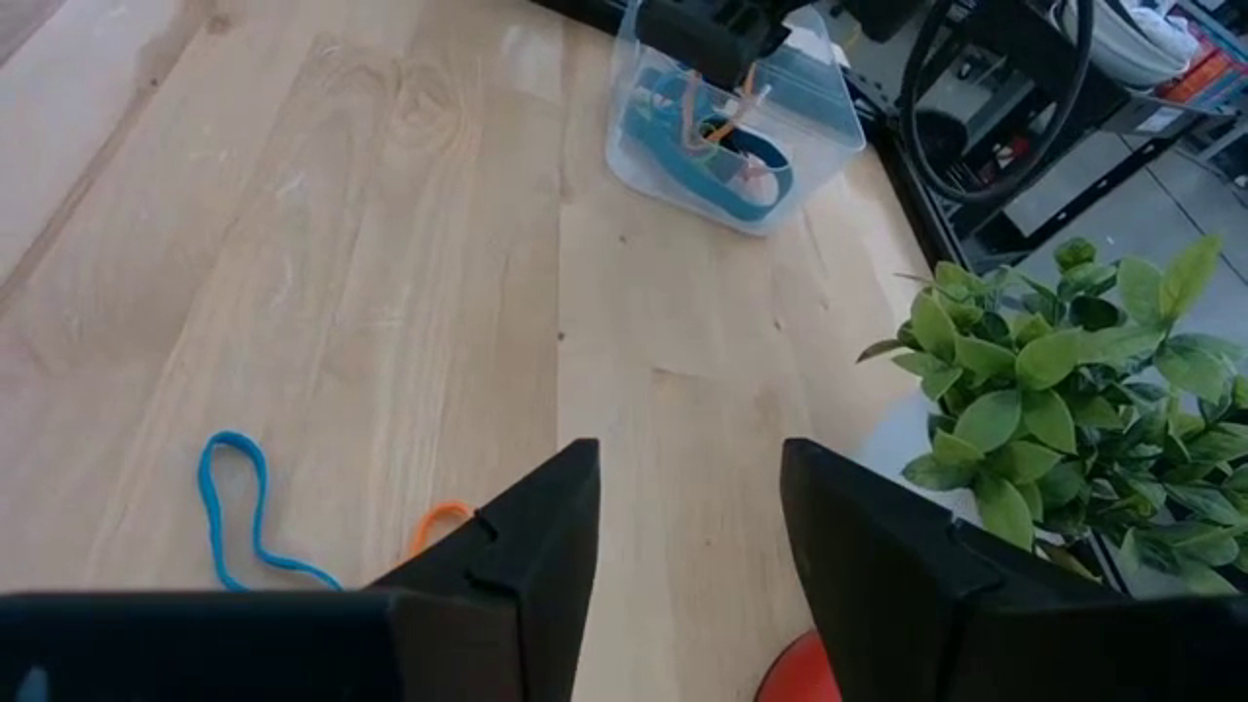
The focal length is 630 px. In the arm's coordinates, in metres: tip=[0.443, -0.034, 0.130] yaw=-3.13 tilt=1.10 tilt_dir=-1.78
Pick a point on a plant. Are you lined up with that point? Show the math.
Plant: pixel (1073, 363)
Where the gripper would land, going straight down: (500, 652)
Error right in the picture ≈ 0.130 m
Error up in the picture ≈ 0.062 m
Picture right, in the arm's axes = (cos(yaw), sin(yaw)) = (cos(-3.13), sin(-3.13)) = (-1.000, -0.012)
Picture up, in the arm's axes = (-sin(yaw), cos(yaw)) = (0.012, -1.000)
Move = error right × picture right + error up × picture up = 0.130 × (-1.000, -0.012) + 0.062 × (0.012, -1.000) = (-0.129, -0.064) m
Goal = tip + move = (0.443, -0.034) + (-0.129, -0.064) = (0.314, -0.098) m
Distance to move = √((-0.129)² + (-0.064)²) = 0.144 m
Lined up (within 0.02 m)? 0.144 ≥ 0.02, so no
